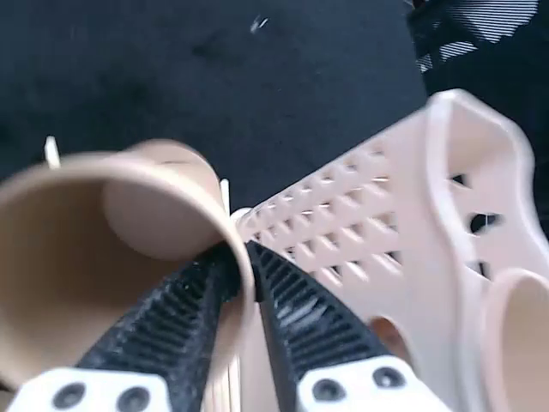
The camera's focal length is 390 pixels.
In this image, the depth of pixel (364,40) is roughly 442 millimetres.
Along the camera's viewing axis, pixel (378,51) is 455 millimetres out.
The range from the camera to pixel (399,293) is 144 millimetres.
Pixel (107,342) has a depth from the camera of 87 millimetres.
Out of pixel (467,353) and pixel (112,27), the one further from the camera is pixel (112,27).
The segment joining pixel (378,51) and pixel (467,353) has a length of 405 millimetres.
